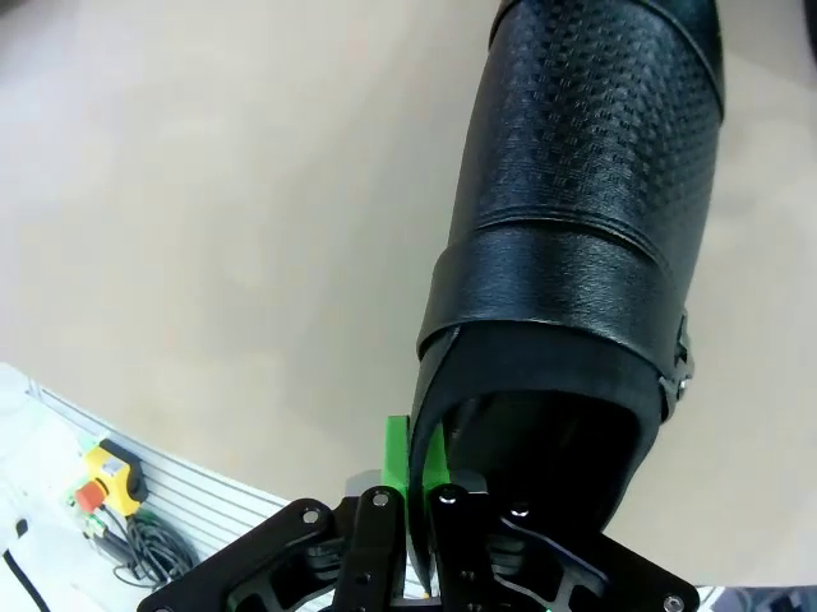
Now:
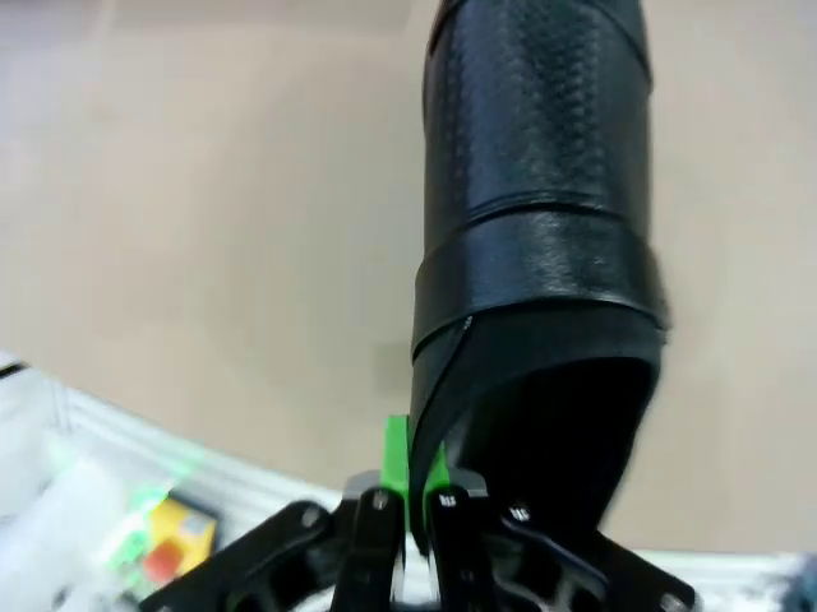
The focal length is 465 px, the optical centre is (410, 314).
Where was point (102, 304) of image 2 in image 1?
out of view
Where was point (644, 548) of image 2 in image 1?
hidden
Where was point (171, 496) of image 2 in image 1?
[100, 444]
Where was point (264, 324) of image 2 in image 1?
[49, 294]
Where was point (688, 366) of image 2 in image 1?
[313, 315]
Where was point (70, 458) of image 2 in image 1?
[40, 415]
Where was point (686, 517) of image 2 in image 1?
hidden
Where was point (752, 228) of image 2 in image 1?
[355, 133]
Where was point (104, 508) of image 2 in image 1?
[57, 453]
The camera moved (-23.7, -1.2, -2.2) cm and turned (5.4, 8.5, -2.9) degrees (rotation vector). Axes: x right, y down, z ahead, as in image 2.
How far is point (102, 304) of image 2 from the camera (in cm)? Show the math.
In image 1: out of view, so can't triangulate
Depth ≈ 28.3 cm
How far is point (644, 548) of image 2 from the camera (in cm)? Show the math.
In image 1: hidden, so can't triangulate
Depth ≈ 26.3 cm
